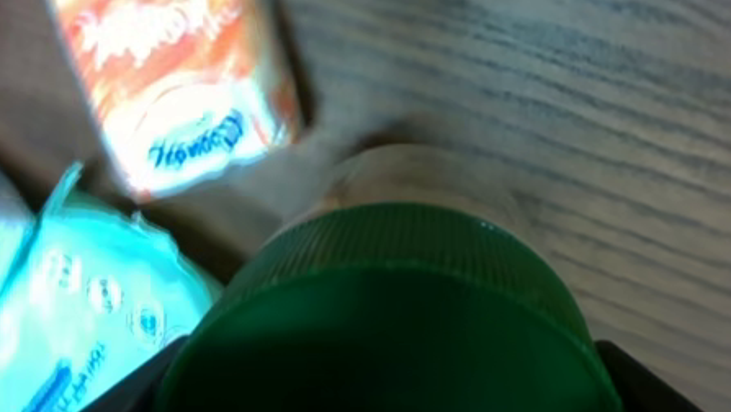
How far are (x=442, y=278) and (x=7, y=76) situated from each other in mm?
173

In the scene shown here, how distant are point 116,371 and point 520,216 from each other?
0.444 ft

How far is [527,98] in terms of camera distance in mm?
159

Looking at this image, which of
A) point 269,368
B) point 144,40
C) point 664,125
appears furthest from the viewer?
point 664,125

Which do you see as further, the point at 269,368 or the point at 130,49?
the point at 130,49

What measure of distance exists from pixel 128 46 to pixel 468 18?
94mm

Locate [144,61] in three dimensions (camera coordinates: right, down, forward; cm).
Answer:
(-5.6, -3.7, 13.8)

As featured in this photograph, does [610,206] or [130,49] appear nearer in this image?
[130,49]

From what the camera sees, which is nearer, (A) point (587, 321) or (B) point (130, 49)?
(B) point (130, 49)

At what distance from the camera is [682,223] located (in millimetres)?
164

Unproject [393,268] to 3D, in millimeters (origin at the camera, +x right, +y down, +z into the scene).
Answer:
(3, 7, 63)

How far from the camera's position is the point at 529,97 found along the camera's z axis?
15.9 cm

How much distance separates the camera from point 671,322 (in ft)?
0.57

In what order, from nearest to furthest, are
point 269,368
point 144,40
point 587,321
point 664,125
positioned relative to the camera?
point 269,368, point 144,40, point 664,125, point 587,321

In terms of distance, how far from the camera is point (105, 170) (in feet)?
0.59

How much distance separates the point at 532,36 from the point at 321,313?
122 mm

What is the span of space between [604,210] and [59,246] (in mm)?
168

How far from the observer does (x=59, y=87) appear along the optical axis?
0.17m

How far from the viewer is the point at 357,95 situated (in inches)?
6.46

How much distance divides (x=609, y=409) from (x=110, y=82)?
136 millimetres

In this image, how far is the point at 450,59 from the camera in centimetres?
15.8

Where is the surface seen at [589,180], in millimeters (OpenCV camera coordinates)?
(72, -8, 164)

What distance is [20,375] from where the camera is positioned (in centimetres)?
17.6
